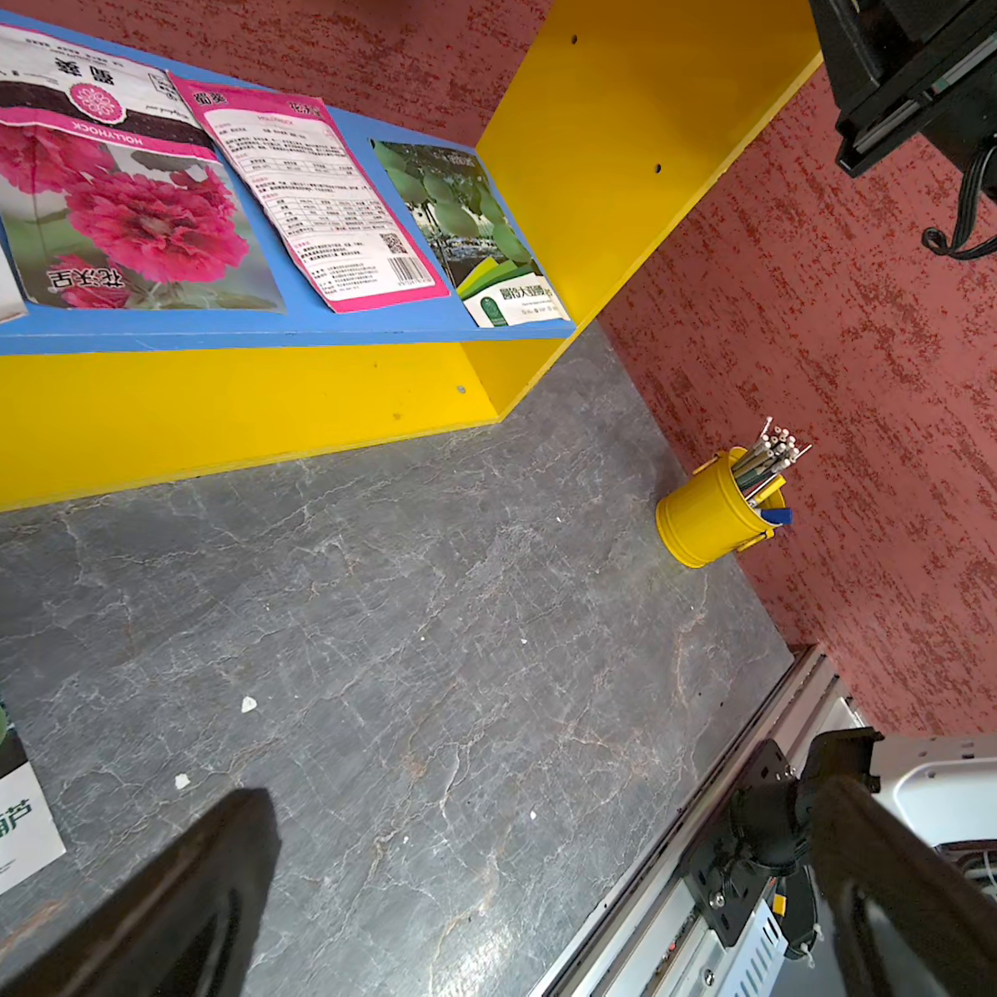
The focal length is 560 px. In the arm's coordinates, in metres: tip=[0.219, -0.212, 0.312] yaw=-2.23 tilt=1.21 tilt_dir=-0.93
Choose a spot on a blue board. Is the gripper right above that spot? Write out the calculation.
Blue board: pixel (56, 331)
Spot straight below the gripper: (207, 907)
Offset right in the picture: about -0.143 m
Offset up in the picture: about 0.178 m
Picture right, in the arm's axes = (cos(yaw), sin(yaw)) = (cos(-2.23), sin(-2.23)) = (-0.612, -0.790)
Picture up, in the arm's axes = (-sin(yaw), cos(yaw)) = (0.790, -0.612)
Move = offset right * picture right + offset up * picture up = -0.143 * (-0.612, -0.790) + 0.178 * (0.790, -0.612) = (0.228, 0.004) m
New position = tip + move = (0.219, -0.212) + (0.228, 0.004) = (0.447, -0.208) m
Length of the move = sqrt(0.228^2 + 0.004^2) = 0.228 m
Lined up (within 0.02 m)? 0.228 >= 0.02, so no
